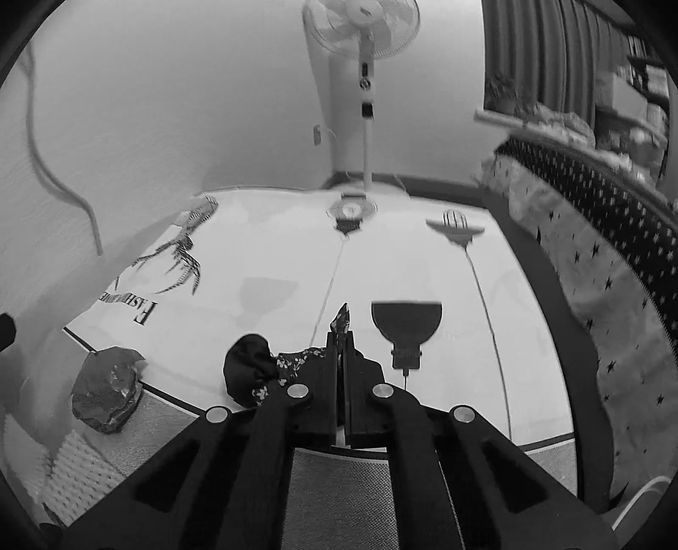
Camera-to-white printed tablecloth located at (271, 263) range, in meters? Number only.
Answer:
0.258
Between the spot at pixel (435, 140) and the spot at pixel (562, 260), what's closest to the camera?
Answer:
spot at pixel (562, 260)
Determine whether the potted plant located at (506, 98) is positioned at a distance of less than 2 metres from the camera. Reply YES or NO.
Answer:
YES
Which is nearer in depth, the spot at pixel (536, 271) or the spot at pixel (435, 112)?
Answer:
spot at pixel (536, 271)
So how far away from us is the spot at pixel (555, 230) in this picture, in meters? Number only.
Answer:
0.408
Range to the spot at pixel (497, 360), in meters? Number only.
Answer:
0.152
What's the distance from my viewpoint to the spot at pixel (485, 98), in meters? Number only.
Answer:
1.084
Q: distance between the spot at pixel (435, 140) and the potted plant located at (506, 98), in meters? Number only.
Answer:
0.624
